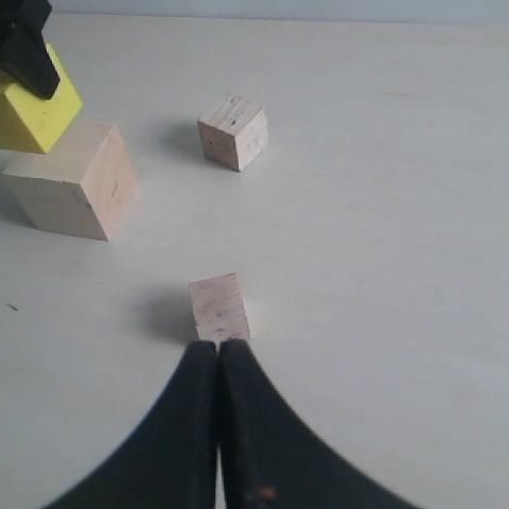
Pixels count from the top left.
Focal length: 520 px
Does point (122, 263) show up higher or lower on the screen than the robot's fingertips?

Point (122, 263) is higher in the photo.

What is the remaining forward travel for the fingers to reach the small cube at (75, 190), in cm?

About 33 cm, forward only.

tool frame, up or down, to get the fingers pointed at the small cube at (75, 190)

It's down.

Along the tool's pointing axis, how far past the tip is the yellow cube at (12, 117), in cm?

The yellow cube at (12, 117) is 28 cm ahead.

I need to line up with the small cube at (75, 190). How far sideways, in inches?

Should be 4 in left.

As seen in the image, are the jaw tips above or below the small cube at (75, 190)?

In the image, the jaw tips are below the small cube at (75, 190).

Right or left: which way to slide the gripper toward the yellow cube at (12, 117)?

That's left.

